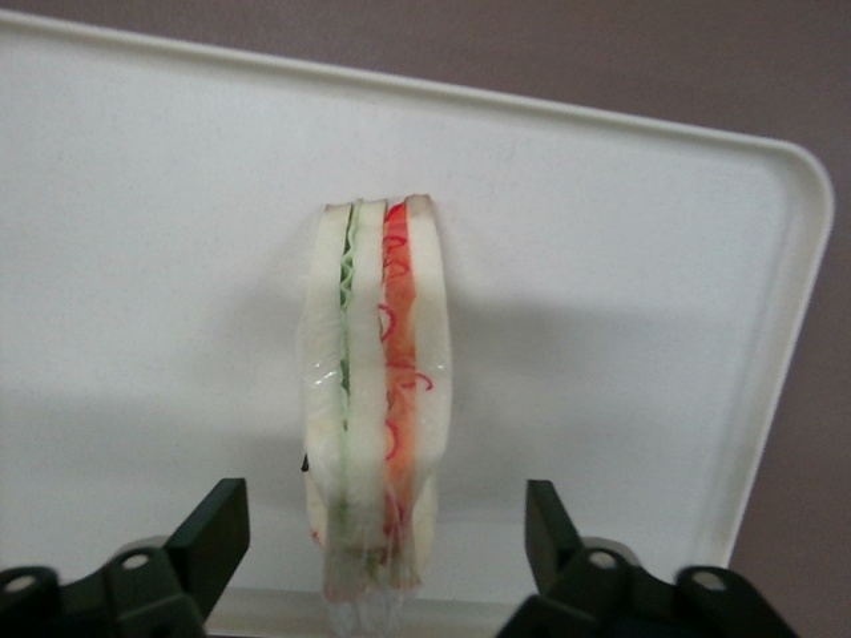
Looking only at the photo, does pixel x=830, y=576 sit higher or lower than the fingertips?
lower

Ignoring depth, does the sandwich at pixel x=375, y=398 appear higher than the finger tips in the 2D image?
yes

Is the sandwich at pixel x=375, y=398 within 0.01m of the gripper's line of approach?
no

